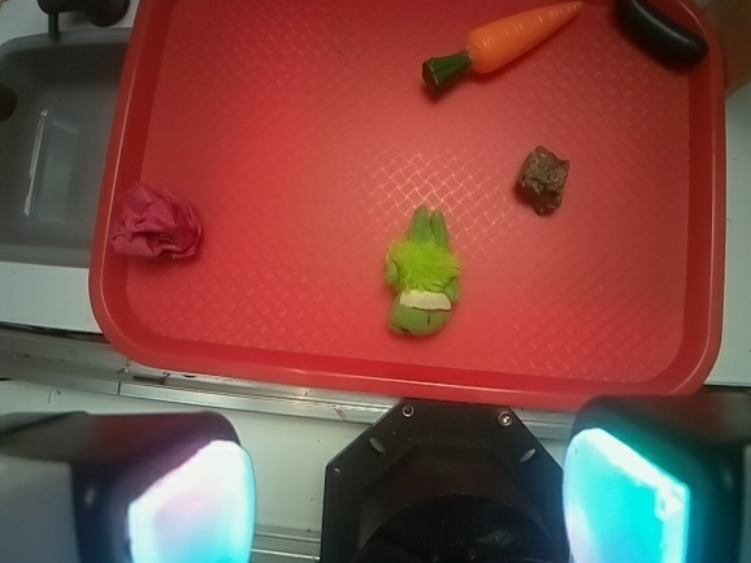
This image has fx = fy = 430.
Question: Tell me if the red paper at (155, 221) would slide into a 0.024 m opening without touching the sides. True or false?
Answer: false

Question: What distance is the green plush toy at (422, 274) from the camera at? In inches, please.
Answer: ~10.4 in

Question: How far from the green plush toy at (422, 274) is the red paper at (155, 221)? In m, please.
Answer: ~0.167 m

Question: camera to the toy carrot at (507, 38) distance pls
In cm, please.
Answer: ~27.4 cm

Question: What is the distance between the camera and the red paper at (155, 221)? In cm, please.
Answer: ~25.7 cm

